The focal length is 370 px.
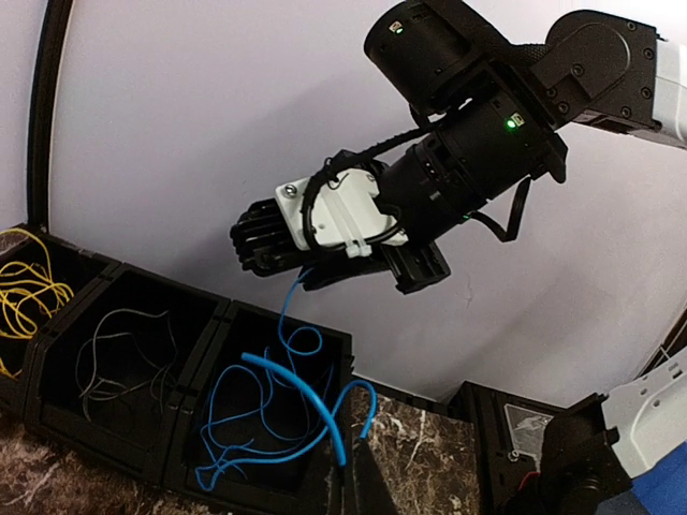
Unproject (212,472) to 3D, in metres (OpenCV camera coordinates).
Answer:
(-0.085, 0.147, 0.215)

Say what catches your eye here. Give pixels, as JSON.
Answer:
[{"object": "thick-looking blue cable", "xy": [318, 398]}]

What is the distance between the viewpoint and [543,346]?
1.407 ft

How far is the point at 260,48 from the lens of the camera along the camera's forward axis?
35.2 cm

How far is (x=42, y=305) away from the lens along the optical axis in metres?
0.275

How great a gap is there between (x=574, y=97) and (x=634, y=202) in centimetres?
31.0

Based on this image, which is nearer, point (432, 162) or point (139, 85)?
point (432, 162)

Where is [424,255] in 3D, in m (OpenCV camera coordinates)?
(0.058, -0.002, 0.232)

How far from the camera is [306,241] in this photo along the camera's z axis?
18.3 cm

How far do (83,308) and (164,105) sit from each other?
270mm

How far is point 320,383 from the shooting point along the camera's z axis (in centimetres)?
34.2

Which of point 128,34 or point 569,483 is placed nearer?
point 569,483

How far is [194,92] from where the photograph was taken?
1.256 feet

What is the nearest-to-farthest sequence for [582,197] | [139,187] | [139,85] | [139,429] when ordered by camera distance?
1. [139,429]
2. [582,197]
3. [139,85]
4. [139,187]

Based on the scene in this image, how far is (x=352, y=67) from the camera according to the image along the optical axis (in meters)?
0.346

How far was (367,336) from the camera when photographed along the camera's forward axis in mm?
462

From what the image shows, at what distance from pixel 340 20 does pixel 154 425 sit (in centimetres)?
42.6

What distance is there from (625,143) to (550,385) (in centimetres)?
34.5
